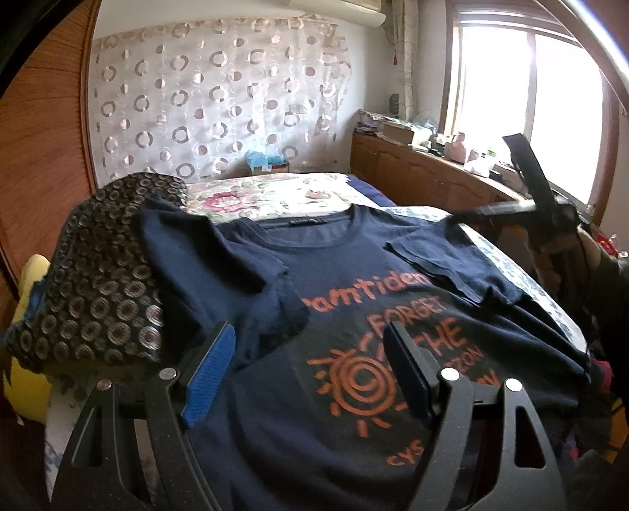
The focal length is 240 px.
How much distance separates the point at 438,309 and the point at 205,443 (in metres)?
0.240

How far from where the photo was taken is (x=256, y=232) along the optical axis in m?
0.320

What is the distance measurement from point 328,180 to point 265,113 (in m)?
0.891

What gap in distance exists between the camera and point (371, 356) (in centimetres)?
18.6

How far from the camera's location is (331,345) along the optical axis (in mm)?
194

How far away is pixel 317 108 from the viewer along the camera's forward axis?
173.5cm

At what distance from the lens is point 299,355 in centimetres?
18.4

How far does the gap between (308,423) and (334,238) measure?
245mm

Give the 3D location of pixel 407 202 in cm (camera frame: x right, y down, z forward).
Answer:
(72.3, -46.6, 163.4)

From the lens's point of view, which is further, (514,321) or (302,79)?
(302,79)

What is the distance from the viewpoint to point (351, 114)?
1.861 metres

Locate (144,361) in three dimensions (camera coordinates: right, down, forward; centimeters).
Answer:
(-10.5, 6.1, 12.4)

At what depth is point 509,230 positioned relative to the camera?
1020 millimetres

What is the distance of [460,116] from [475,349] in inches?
81.83

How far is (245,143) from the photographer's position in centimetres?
174.1

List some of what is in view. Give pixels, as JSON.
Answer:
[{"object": "dark ring-patterned garment", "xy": [102, 283]}]

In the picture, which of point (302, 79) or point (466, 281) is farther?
point (302, 79)

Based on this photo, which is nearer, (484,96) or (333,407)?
(333,407)
